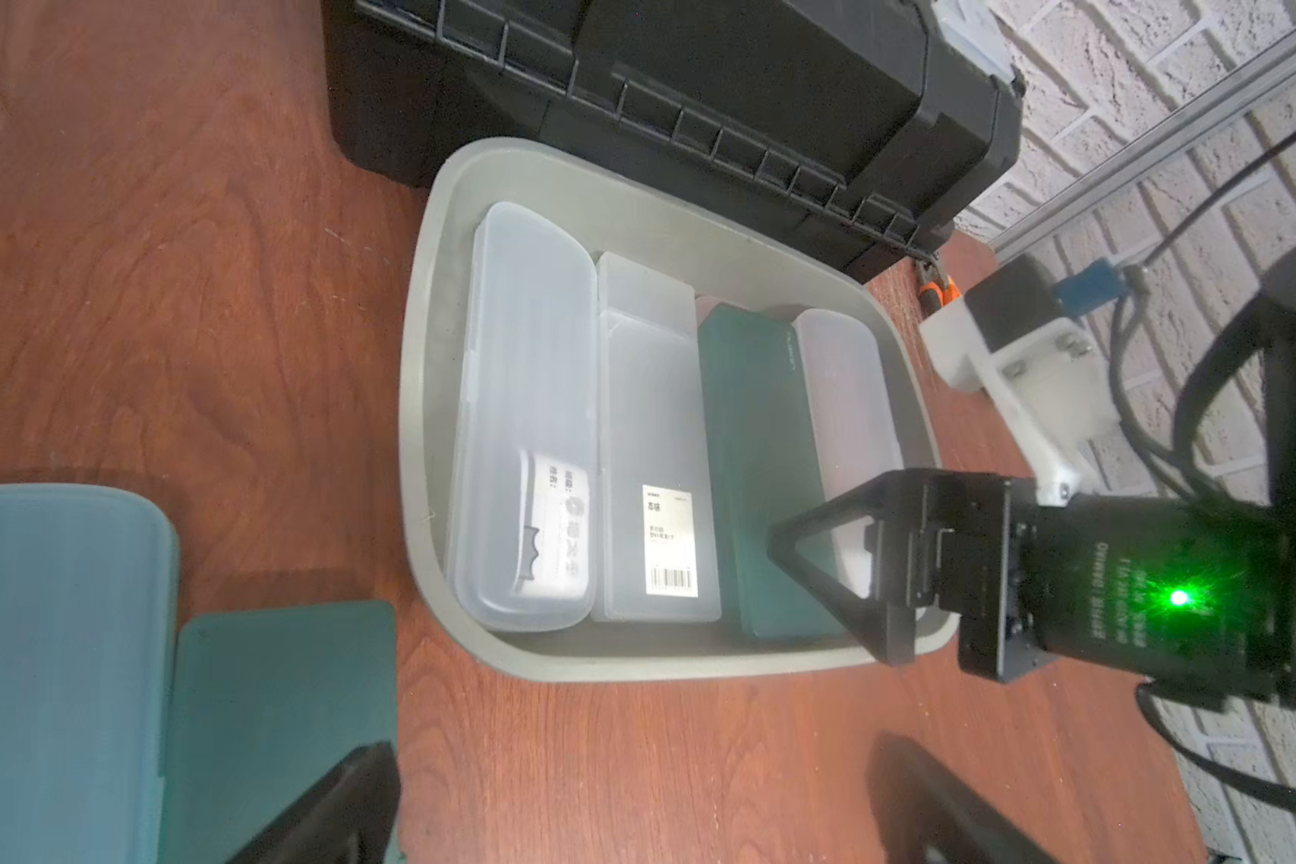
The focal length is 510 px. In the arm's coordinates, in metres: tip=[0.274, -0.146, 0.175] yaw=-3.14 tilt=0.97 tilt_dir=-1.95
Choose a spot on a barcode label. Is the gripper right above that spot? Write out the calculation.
Barcode label: pixel (670, 543)
Where the gripper would land: (462, 727)
Offset right in the picture ≈ 0.092 m
Offset up in the picture ≈ 0.084 m
Picture right, in the arm's axes = (cos(yaw), sin(yaw)) = (cos(-3.14), sin(-3.14)) = (-1.000, -0.002)
Picture up, in the arm's axes = (-sin(yaw), cos(yaw)) = (0.002, -1.000)
Move = offset right * picture right + offset up * picture up = 0.092 * (-1.000, -0.002) + 0.084 * (0.002, -1.000) = (-0.092, -0.084) m
Goal = tip + move = (0.274, -0.146) + (-0.092, -0.084) = (0.182, -0.230) m
Length of the move = sqrt((-0.092)^2 + (-0.084)^2) = 0.125 m
Lined up (within 0.02 m)? 0.125 >= 0.02, so no
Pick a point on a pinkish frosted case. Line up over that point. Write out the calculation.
Pinkish frosted case: pixel (843, 395)
Where the gripper would land: (462, 727)
Offset right in the picture ≈ 0.220 m
Offset up in the picture ≈ 0.194 m
Picture right, in the arm's axes = (cos(yaw), sin(yaw)) = (cos(-3.14), sin(-3.14)) = (-1.000, -0.002)
Picture up, in the arm's axes = (-sin(yaw), cos(yaw)) = (0.002, -1.000)
Move = offset right * picture right + offset up * picture up = 0.220 * (-1.000, -0.002) + 0.194 * (0.002, -1.000) = (-0.220, -0.194) m
Goal = tip + move = (0.274, -0.146) + (-0.220, -0.194) = (0.054, -0.340) m
Length of the move = sqrt((-0.220)^2 + (-0.194)^2) = 0.293 m
Already lined up (within 0.02 m)? 0.293 >= 0.02, so no
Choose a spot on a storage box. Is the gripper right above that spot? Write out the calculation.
Storage box: pixel (630, 662)
Where the gripper would land: (462, 727)
Offset right in the picture ≈ 0.051 m
Offset up in the picture ≈ 0.024 m
Picture right, in the arm's axes = (cos(yaw), sin(yaw)) = (cos(-3.14), sin(-3.14)) = (-1.000, -0.002)
Picture up, in the arm's axes = (-sin(yaw), cos(yaw)) = (0.002, -1.000)
Move = offset right * picture right + offset up * picture up = 0.051 * (-1.000, -0.002) + 0.024 * (0.002, -1.000) = (-0.051, -0.024) m
Goal = tip + move = (0.274, -0.146) + (-0.051, -0.024) = (0.223, -0.170) m
Length of the move = sqrt((-0.051)^2 + (-0.024)^2) = 0.056 m
Lined up (within 0.02 m)? 0.056 >= 0.02, so no
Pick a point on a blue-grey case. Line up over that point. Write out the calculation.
Blue-grey case: pixel (38, 694)
Where the gripper would land: (462, 727)
Offset right in the picture ≈ -0.136 m
Offset up in the picture ≈ 0.011 m
Picture right, in the arm's axes = (cos(yaw), sin(yaw)) = (cos(-3.14), sin(-3.14)) = (-1.000, -0.002)
Picture up, in the arm's axes = (-sin(yaw), cos(yaw)) = (0.002, -1.000)
Move = offset right * picture right + offset up * picture up = -0.136 * (-1.000, -0.002) + 0.011 * (0.002, -1.000) = (0.136, -0.011) m
Goal = tip + move = (0.274, -0.146) + (0.136, -0.011) = (0.410, -0.157) m
Length of the move = sqrt(0.136^2 + (-0.011)^2) = 0.136 m
Already lined up (within 0.02 m)? 0.136 >= 0.02, so no
